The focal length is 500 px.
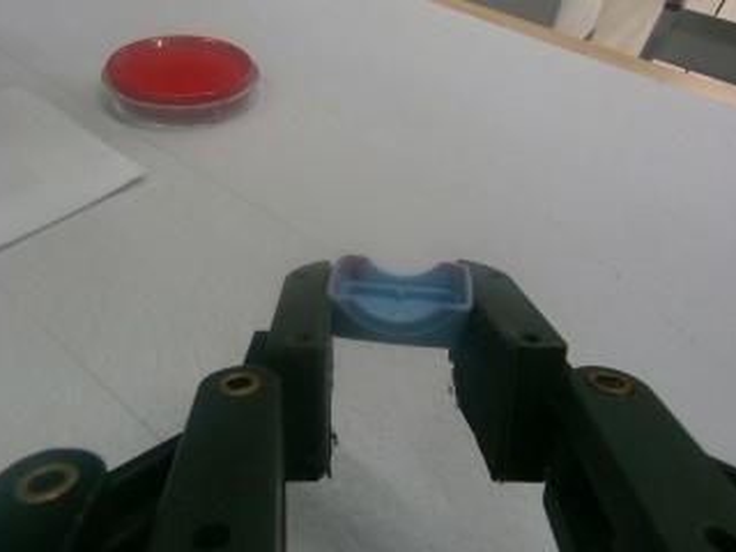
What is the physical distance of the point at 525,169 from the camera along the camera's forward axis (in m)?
0.257

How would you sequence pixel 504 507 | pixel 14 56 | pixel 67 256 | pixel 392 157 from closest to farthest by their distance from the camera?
pixel 504 507, pixel 67 256, pixel 392 157, pixel 14 56

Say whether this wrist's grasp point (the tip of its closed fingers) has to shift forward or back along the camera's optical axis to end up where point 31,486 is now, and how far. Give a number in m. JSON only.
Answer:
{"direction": "back", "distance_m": 0.059}

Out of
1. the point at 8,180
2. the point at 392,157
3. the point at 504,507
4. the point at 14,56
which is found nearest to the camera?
the point at 504,507

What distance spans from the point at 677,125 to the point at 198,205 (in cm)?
28.9

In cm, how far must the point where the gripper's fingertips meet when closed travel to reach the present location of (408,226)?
10.5

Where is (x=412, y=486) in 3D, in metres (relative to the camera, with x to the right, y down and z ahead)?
(0.012, 0.058, 0.137)

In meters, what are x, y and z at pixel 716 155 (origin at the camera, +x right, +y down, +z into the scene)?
(0.200, -0.069, 0.293)

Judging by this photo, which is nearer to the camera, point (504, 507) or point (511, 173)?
point (504, 507)

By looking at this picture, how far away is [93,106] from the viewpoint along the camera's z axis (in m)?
0.249

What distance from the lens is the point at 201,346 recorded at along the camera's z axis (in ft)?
0.523

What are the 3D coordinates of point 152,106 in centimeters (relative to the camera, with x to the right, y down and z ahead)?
(-10.4, -8.2, 23.6)

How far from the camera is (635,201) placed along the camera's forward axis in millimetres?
249

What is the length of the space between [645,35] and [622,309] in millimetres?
2545

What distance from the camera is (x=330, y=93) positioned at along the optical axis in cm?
28.8

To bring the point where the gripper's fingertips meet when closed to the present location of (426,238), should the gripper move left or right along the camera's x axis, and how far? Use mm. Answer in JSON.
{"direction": "right", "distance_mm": 20}

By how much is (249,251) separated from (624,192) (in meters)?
0.187

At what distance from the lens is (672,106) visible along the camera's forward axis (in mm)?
329

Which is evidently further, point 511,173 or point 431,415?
point 511,173

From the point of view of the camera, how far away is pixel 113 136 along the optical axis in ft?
0.765

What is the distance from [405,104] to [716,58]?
58.33 inches

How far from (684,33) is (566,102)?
1389 mm

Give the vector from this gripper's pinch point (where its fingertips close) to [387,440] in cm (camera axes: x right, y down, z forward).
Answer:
(0.1, 4.1, 3.3)

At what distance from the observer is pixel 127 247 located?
7.29 inches

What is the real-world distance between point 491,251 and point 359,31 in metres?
0.229

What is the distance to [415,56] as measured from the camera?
337mm
